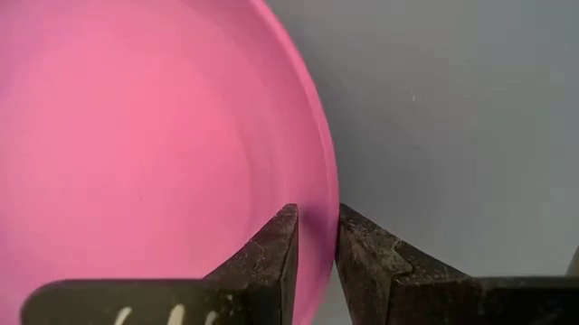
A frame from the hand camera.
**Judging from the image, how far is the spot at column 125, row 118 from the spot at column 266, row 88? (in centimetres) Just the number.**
6.2

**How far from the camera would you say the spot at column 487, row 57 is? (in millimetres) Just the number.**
97

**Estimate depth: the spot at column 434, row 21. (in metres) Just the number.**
0.097

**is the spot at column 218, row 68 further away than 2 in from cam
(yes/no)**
Yes

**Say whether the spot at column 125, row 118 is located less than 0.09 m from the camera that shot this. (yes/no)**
No

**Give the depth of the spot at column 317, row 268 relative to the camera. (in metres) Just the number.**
0.096

